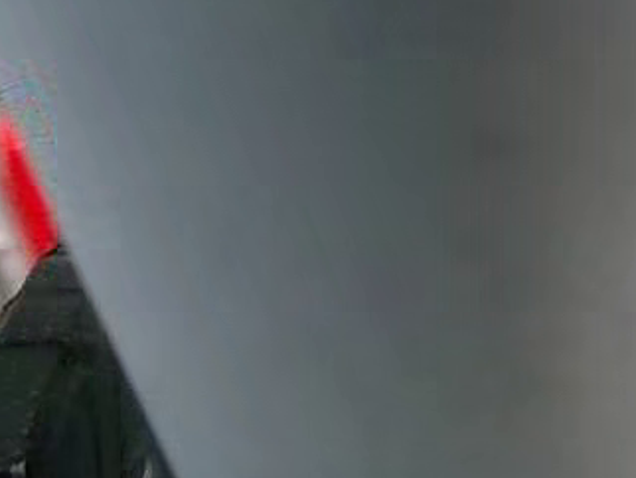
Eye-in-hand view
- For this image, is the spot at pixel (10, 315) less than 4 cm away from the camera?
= nope
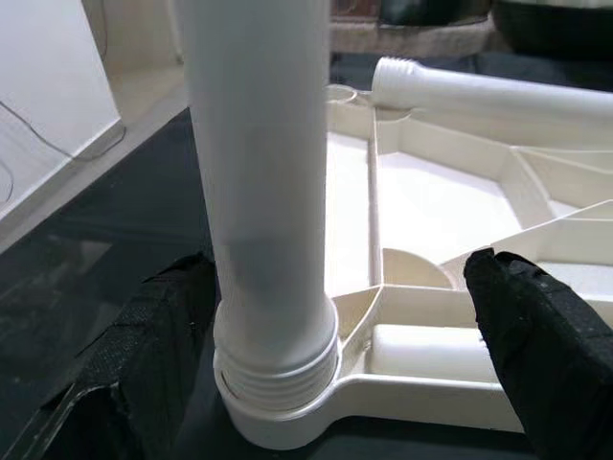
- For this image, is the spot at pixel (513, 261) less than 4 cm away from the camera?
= nope
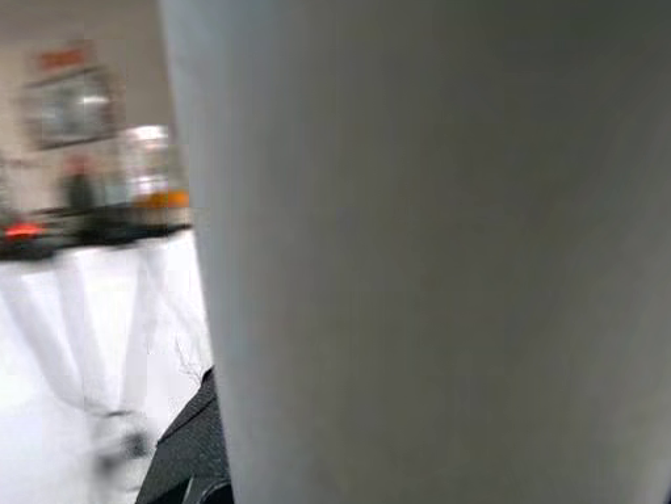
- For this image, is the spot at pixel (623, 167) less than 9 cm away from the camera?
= yep
